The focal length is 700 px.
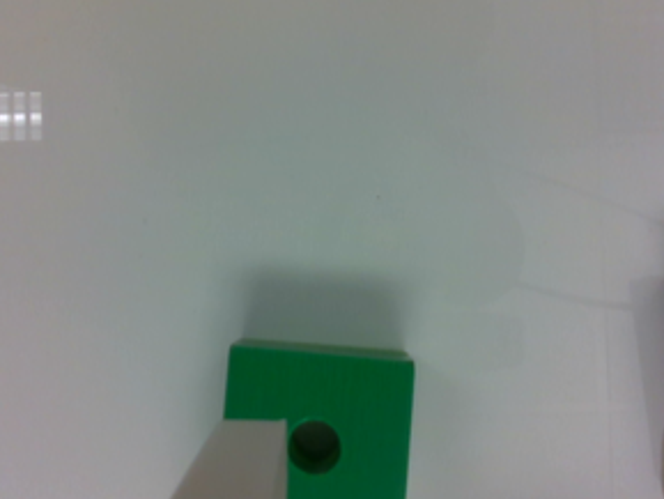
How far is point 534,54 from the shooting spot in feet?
0.84

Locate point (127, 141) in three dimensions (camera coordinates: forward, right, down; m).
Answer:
(0.253, -0.073, -0.039)

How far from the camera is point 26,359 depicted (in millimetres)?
250

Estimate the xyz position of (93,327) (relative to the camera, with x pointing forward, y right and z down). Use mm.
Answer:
(251, -85, 28)

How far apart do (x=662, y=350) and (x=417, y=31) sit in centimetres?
14.4

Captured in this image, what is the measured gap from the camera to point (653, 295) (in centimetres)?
25.5

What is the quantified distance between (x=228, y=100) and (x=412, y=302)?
0.10m

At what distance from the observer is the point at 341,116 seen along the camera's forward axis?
255 mm

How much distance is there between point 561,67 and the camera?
0.841ft

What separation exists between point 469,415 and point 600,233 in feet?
0.26

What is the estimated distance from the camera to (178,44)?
255mm

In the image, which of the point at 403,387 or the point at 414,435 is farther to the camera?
the point at 414,435

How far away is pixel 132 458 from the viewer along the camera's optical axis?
0.819 feet

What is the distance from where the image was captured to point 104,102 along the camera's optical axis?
254 mm

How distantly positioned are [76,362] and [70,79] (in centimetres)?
10.1

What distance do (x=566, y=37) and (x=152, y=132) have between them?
152 mm

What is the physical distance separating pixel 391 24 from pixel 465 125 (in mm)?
45

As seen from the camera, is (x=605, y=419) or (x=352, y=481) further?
(x=605, y=419)

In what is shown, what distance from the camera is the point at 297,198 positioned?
0.25 metres

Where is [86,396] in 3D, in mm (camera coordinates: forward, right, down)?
(250, -87, 52)
